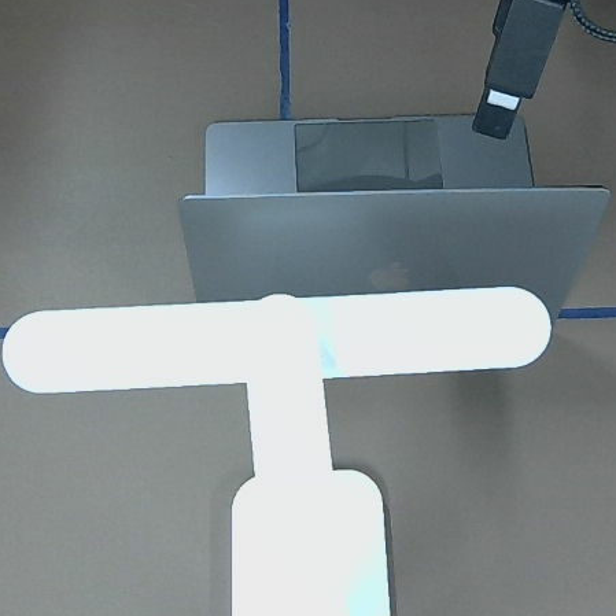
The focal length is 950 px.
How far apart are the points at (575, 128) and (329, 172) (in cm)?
24.7
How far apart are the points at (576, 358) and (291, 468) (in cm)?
45.1
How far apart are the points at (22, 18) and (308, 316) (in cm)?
62.3
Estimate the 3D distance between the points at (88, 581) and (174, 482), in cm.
9.8
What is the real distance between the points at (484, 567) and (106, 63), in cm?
58.1
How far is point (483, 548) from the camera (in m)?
0.767
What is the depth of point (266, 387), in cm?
45.5
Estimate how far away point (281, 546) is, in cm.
43.4
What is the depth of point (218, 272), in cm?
71.9
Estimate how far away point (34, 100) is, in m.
0.917
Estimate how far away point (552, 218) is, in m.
0.684
